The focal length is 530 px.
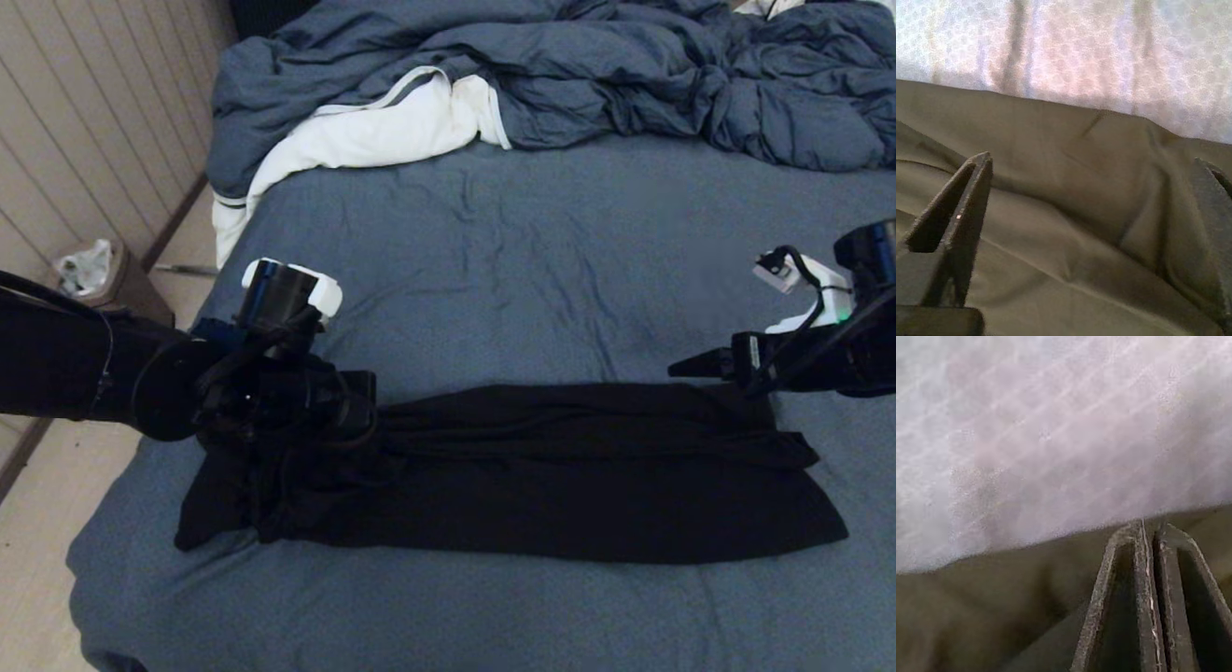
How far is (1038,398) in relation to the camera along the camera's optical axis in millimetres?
152

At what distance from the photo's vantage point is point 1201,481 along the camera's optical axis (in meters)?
0.171

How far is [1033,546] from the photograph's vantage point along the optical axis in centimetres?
15.8

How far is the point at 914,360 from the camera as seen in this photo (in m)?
0.142

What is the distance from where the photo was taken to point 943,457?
14.9 cm

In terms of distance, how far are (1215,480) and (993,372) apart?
0.078 metres

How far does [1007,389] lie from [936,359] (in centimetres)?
2.0

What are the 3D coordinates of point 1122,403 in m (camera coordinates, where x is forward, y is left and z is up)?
(0.159, -0.018, 0.029)

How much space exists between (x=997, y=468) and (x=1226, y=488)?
7.6cm

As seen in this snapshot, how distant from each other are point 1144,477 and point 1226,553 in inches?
1.37

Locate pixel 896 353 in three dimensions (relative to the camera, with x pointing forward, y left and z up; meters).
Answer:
(0.140, 0.042, 0.038)

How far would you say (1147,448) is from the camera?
164mm

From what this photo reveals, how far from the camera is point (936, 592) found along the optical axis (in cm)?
14.8

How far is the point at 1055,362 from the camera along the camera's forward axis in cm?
15.1

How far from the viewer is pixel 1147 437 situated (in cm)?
16.3

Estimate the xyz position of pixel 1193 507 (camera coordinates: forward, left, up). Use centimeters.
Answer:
(17.1, -4.3, -0.1)

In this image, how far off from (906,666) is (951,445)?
0.201 ft

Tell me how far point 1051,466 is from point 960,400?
31mm
